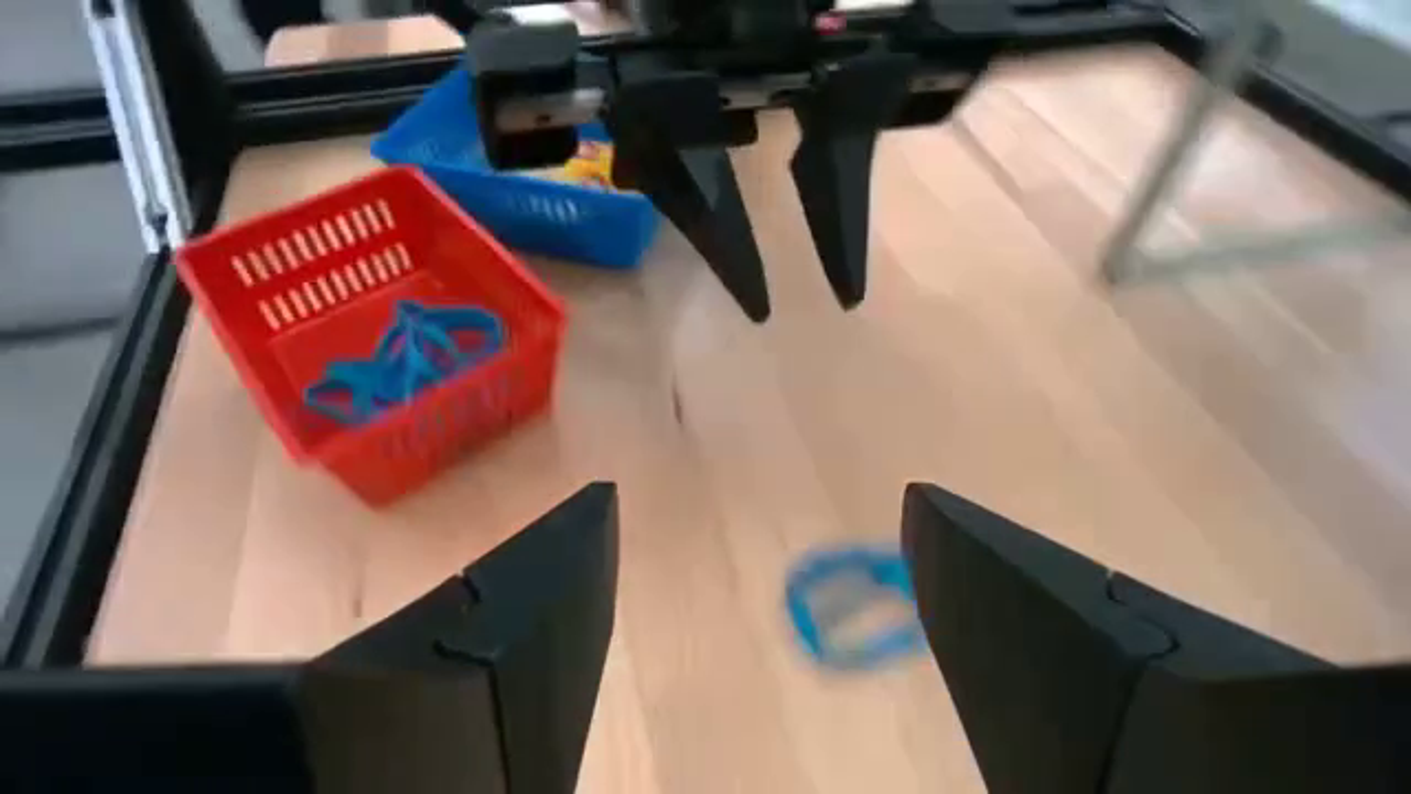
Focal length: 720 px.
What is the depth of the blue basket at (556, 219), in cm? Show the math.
True size ≈ 15.0 cm
Edge pixels: (413, 108), (635, 264)
Apparent size = √((635 − 413)² + (264 − 108)²) = 271 px
Distance from the camera = focal length × true size ÷ apparent size = 720 × 15.0 ÷ 271 = 39.9 cm
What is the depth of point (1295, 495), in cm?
30.0
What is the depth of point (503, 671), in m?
0.061
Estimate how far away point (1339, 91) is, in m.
0.495
